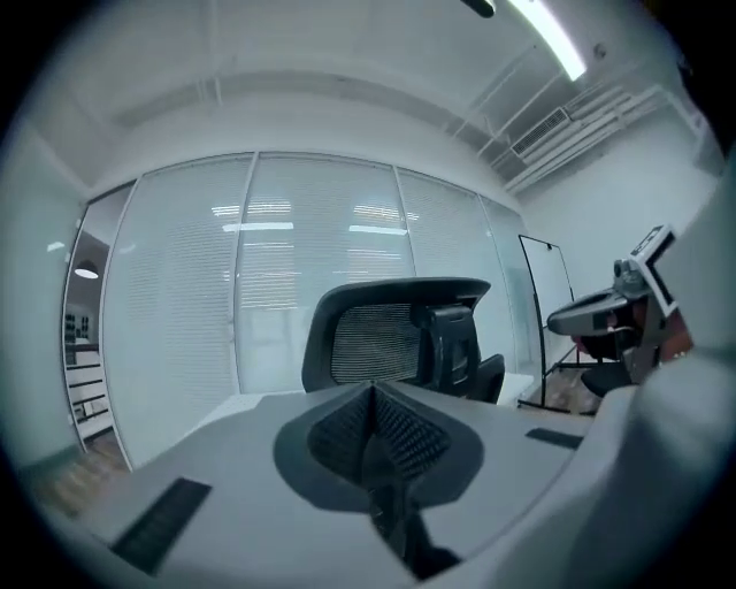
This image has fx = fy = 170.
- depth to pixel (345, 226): 103.1 centimetres
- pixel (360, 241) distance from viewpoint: 104.8 centimetres
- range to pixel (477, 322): 125.3 centimetres
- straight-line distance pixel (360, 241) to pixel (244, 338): 85.0 centimetres
